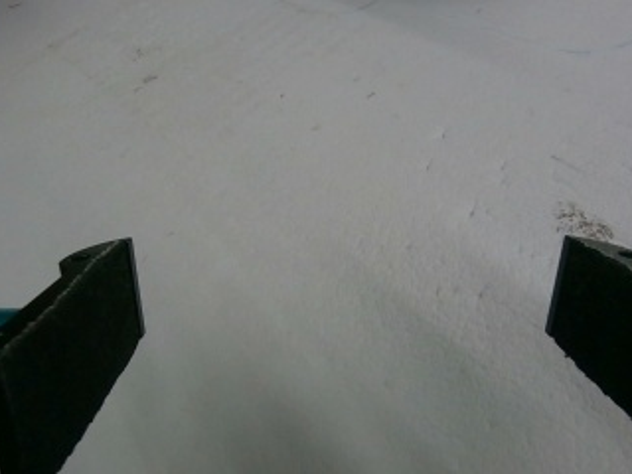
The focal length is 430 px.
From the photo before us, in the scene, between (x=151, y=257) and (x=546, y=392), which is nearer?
(x=546, y=392)

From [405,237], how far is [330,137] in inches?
2.46

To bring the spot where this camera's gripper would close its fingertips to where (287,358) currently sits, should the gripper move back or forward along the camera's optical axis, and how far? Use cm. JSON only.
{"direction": "forward", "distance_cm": 2.5}

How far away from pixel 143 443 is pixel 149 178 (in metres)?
0.112

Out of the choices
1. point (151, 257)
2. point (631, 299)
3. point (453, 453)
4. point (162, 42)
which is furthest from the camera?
point (162, 42)

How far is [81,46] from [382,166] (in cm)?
22.1

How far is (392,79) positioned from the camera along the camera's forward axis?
0.211 m

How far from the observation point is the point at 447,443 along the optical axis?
119 millimetres

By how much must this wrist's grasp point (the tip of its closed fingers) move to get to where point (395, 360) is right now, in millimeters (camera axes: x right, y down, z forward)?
(21, 32, 21)

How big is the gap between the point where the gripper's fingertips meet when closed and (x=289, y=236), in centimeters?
5.5

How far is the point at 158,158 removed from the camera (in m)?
0.198

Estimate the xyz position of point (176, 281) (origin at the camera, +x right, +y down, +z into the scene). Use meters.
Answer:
(-0.052, 0.017, 0.159)

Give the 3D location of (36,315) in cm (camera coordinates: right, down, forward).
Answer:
(-4.2, 1.2, 6.2)

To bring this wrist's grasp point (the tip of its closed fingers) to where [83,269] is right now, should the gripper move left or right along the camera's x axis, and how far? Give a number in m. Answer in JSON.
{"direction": "left", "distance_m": 0.046}

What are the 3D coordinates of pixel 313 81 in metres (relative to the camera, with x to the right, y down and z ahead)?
(-0.002, -0.079, 0.217)

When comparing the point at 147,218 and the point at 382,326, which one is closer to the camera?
the point at 382,326

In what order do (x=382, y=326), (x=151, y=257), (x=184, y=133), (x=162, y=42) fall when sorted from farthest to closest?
1. (x=162, y=42)
2. (x=184, y=133)
3. (x=151, y=257)
4. (x=382, y=326)

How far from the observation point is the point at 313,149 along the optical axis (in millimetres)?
190

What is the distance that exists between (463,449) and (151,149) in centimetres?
17.8

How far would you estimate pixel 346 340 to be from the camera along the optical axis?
0.456 feet

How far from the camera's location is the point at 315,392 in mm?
131

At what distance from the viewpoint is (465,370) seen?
5.11 inches

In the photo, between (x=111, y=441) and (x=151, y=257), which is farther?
(x=151, y=257)

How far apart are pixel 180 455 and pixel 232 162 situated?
4.64 inches

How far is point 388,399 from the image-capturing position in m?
0.127

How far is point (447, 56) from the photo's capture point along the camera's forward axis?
216 millimetres

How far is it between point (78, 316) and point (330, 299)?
3.54 inches
